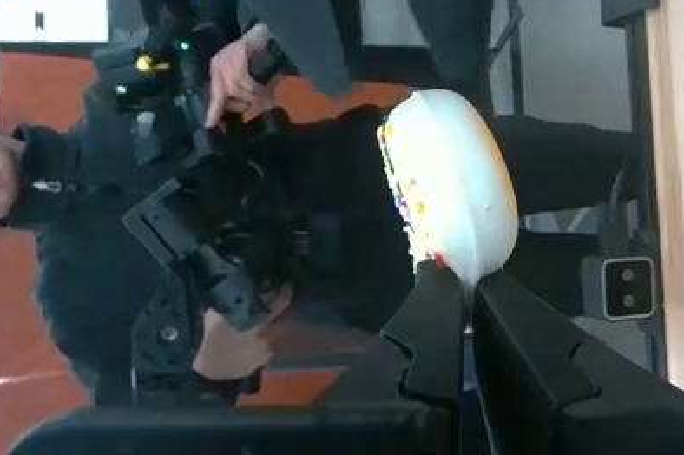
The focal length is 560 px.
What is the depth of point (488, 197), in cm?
9.8
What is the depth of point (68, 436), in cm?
3.5
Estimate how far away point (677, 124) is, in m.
0.40
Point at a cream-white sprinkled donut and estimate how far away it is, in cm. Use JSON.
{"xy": [445, 164], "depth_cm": 9.8}
